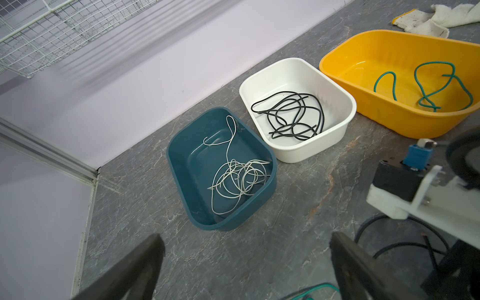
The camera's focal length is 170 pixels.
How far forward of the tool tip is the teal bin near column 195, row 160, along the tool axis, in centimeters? Approximately 29.2 centimeters.
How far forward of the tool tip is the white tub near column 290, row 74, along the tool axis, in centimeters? Approximately 39.9 centimeters.
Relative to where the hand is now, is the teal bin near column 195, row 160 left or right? Pretty sure it's left.
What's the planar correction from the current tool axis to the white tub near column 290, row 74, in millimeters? It's 127 millimeters right and 51 millimeters up in the gripper's frame.
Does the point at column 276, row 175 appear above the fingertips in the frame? Yes.
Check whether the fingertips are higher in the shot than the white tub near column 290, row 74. No.
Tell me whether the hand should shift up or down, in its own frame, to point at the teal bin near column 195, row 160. In the gripper frame, the vertical direction toward the teal bin near column 195, row 160 is down.
